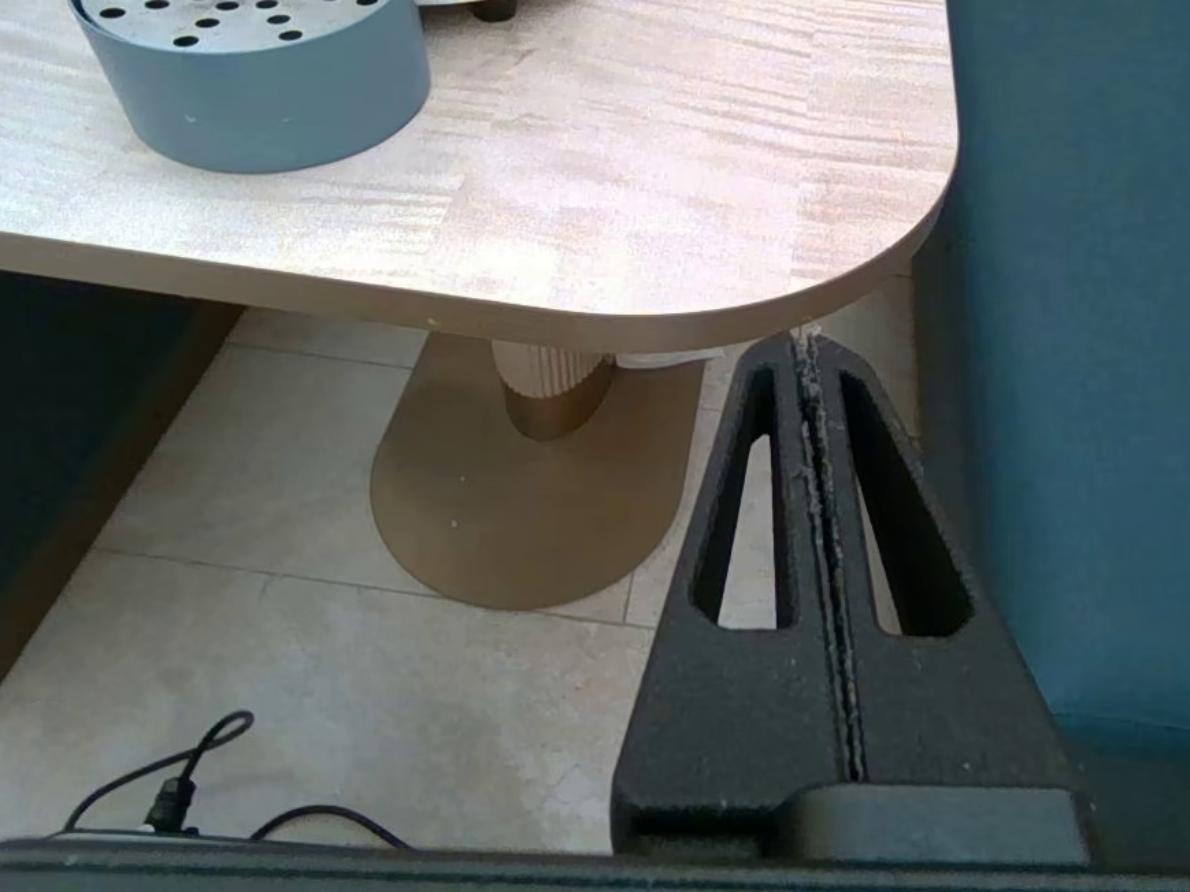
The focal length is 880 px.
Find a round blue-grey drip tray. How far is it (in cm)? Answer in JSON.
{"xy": [243, 7], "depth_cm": 32.6}
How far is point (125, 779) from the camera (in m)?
0.86
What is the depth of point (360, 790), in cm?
86.5
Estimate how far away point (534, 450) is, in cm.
110.1
